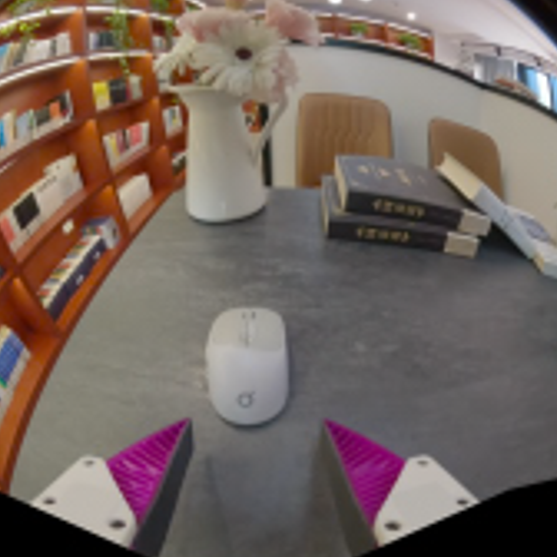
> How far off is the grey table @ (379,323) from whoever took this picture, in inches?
11 in
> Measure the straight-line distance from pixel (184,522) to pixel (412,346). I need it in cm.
24 cm
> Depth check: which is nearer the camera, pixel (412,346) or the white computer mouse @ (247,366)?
The white computer mouse @ (247,366)
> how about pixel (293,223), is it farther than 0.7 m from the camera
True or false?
False
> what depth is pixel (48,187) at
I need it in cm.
107 cm
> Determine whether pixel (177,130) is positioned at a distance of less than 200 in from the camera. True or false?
True
